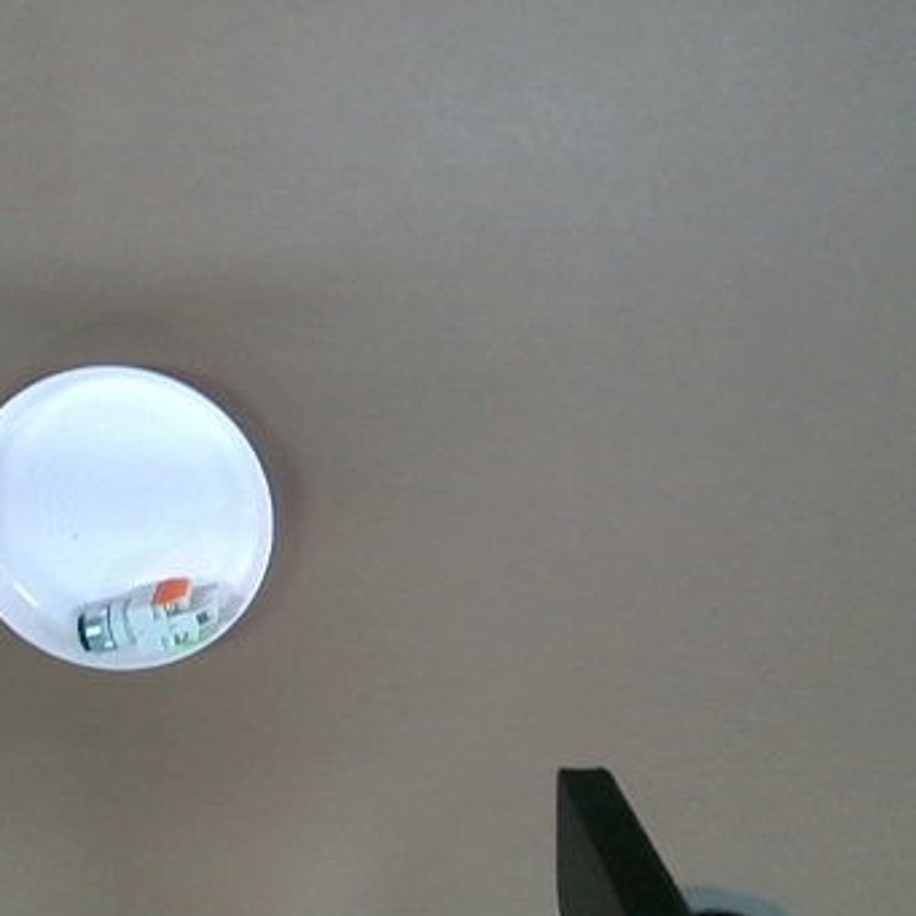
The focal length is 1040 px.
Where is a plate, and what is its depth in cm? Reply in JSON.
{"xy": [114, 482], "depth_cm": 61.3}
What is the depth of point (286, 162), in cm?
57.6
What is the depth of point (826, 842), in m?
0.659
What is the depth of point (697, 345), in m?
0.593
